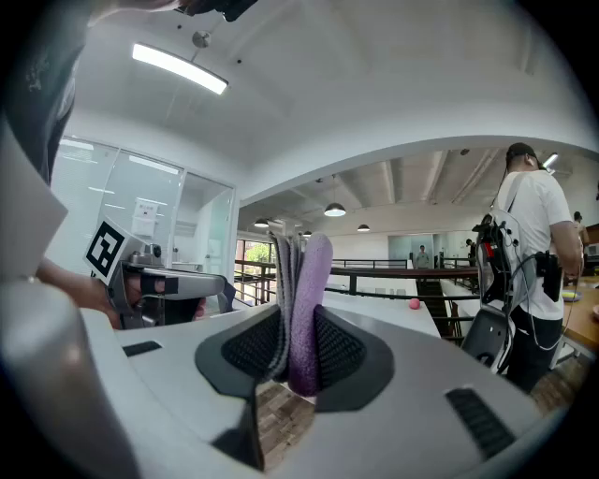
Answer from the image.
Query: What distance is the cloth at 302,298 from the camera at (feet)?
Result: 0.3 feet.
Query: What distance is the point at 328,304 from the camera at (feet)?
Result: 3.2 feet.
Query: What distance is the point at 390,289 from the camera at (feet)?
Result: 16.8 feet.
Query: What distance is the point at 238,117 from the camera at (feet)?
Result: 7.3 feet.
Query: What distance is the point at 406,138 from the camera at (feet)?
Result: 3.5 feet.
